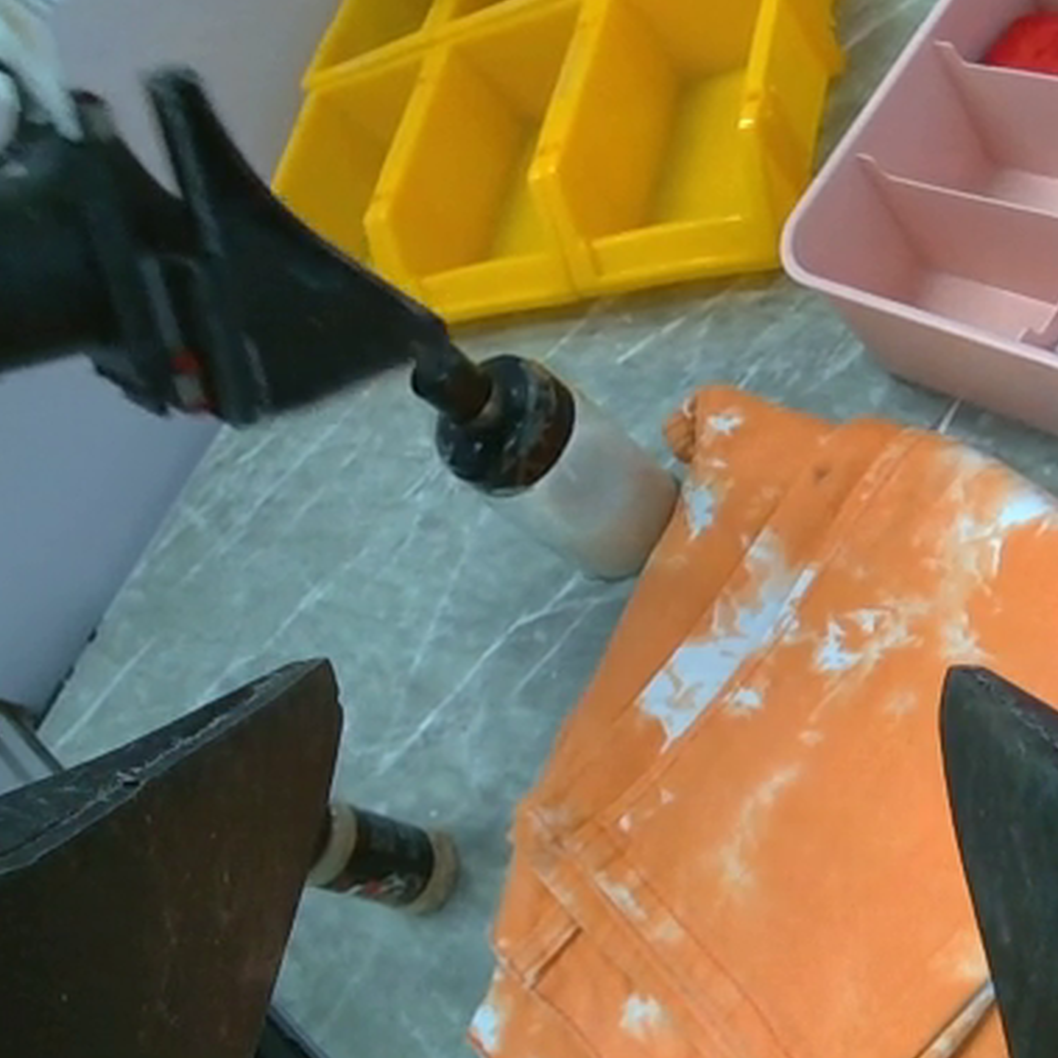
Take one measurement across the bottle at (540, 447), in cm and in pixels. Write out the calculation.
True size ≈ 5.8 cm
Endpoints: (496, 506), (579, 397)
Size in the image = √((579 - 496)² + (506 - 397)²) = 137 px
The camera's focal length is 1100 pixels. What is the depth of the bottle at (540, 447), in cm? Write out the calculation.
Depth = focal length × true size / size in the image = 1100 × 5.8 / 137 = 46.6 cm
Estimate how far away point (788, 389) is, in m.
0.523
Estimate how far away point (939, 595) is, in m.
0.401
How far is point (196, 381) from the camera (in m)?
0.343
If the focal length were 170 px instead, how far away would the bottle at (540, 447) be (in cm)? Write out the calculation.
Depth = focal length × true size / size in the image = 170 × 5.8 / 137 = 7.2 cm
